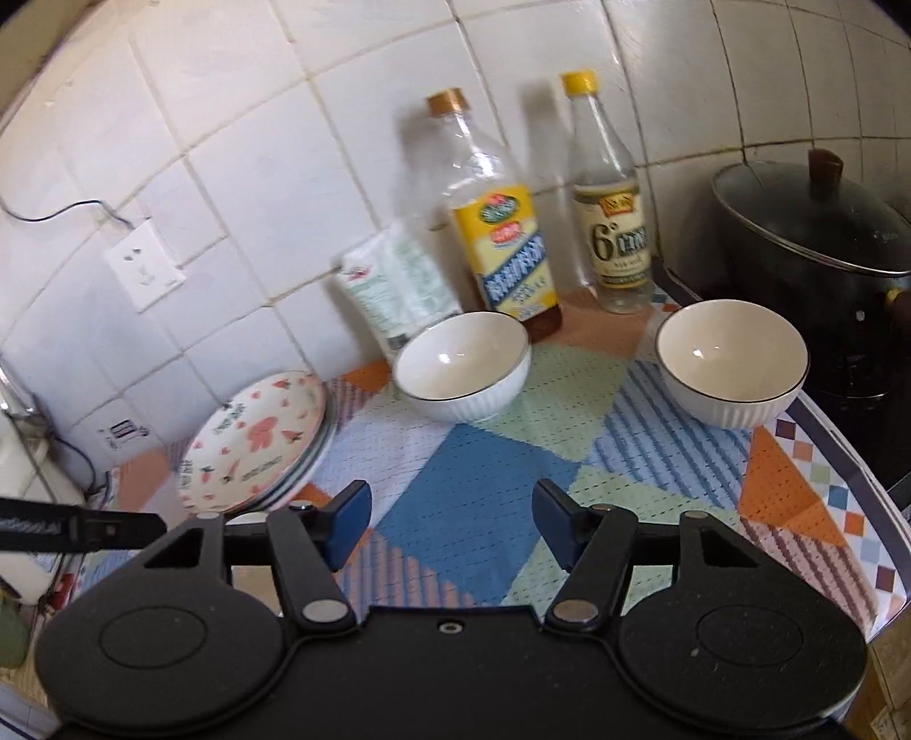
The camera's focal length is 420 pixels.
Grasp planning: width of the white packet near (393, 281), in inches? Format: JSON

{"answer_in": 3.6}

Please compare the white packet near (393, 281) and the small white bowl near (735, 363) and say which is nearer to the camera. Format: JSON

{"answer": "small white bowl"}

